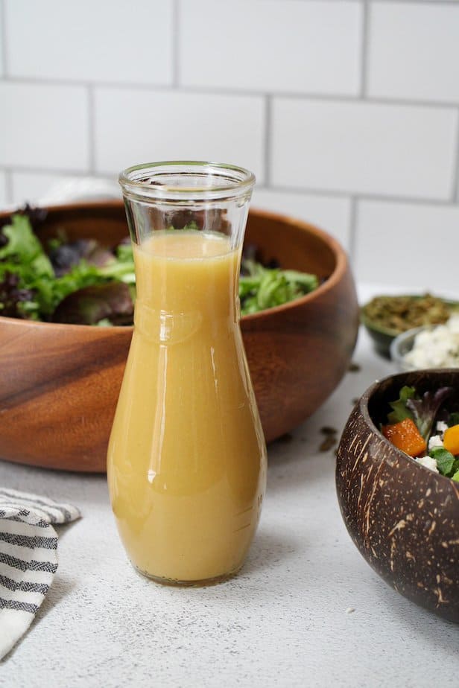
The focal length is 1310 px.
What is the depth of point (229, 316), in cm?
61.3
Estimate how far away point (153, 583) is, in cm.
63.6
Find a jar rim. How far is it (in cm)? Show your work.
Position in the image: (169, 169)
Edge pixels: (118, 181), (254, 181)
Size in pixels = 254 - 118 = 136 px
Actual size ≈ 6.3 cm
Depth = focal length · actual size / size in pixels = 1310 · 6.3 / 136 = 60.7 cm
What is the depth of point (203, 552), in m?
0.621
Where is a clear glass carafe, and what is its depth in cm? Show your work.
Position in the image: (188, 379)
Edge pixels: (188, 164), (188, 581)
Size in pixels = 581 - 164 = 417 px
Actual size ≈ 19.4 cm
Depth = focal length · actual size / size in pixels = 1310 · 19.4 / 417 = 60.9 cm
